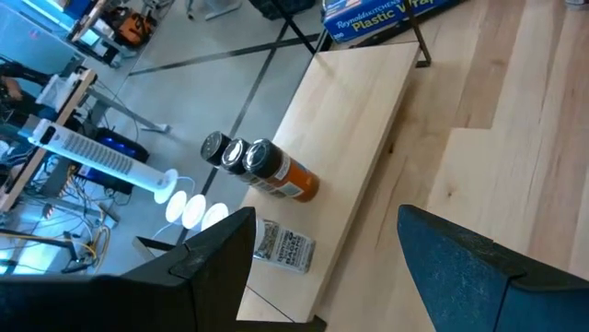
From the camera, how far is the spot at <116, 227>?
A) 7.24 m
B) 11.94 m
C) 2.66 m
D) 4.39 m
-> C) 2.66 m
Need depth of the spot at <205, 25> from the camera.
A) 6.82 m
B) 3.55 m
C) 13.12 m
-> B) 3.55 m
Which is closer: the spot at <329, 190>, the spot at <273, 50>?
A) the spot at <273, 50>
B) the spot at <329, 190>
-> B) the spot at <329, 190>
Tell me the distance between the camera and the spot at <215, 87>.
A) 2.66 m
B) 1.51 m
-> A) 2.66 m
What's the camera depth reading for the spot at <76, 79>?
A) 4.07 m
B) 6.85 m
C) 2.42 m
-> C) 2.42 m
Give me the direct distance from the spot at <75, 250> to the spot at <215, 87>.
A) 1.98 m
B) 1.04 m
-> A) 1.98 m
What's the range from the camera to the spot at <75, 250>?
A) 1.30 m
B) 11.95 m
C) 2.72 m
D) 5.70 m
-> C) 2.72 m
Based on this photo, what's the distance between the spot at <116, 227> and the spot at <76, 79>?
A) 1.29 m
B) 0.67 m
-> A) 1.29 m
